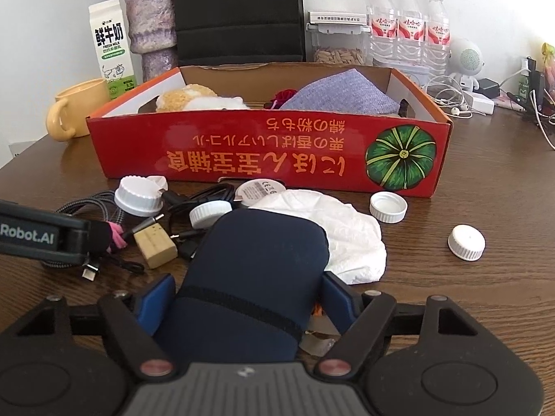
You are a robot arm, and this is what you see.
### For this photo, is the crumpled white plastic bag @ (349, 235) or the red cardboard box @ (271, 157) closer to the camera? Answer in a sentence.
Comparing the crumpled white plastic bag @ (349, 235) and the red cardboard box @ (271, 157), the smaller distance from the camera belongs to the crumpled white plastic bag.

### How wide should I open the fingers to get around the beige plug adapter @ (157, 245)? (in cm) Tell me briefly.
For the beige plug adapter @ (157, 245), the width is 2.1 cm.

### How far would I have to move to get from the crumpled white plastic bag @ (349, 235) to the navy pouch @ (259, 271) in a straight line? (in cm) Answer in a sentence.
The segment joining the crumpled white plastic bag @ (349, 235) and the navy pouch @ (259, 271) has a length of 8.5 cm.

